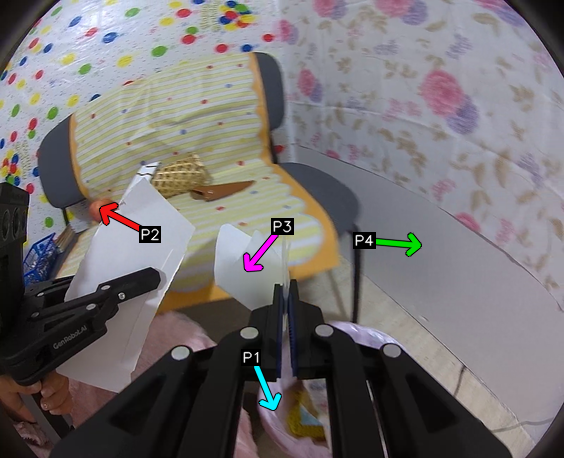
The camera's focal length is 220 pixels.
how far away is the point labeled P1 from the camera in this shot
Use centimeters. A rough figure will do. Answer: about 29 cm
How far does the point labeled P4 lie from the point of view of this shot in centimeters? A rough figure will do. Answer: about 53 cm
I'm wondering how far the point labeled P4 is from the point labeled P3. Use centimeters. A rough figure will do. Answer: about 57 cm
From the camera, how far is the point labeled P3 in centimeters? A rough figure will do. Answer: about 13 cm
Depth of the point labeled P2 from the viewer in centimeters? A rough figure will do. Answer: about 44 cm
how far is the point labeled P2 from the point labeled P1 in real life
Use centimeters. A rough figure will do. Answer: about 61 cm
